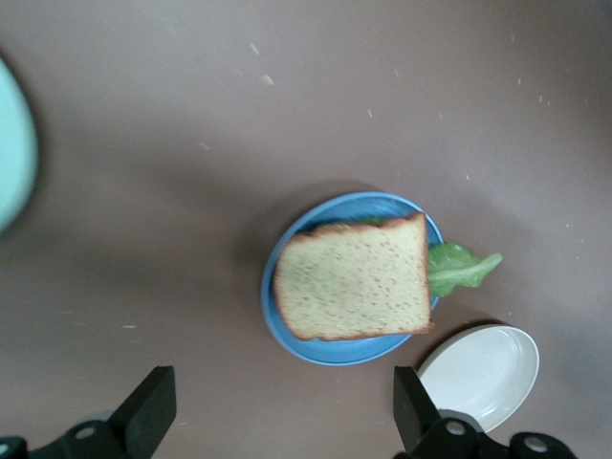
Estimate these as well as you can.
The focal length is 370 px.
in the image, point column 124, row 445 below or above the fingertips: Below.
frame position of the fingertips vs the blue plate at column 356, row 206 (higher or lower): Lower.
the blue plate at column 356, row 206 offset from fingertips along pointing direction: 205 mm.
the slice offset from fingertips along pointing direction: 205 mm.
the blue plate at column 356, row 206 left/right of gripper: Right.
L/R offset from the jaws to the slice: 52 mm to the right.
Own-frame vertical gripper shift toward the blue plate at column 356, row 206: Up.
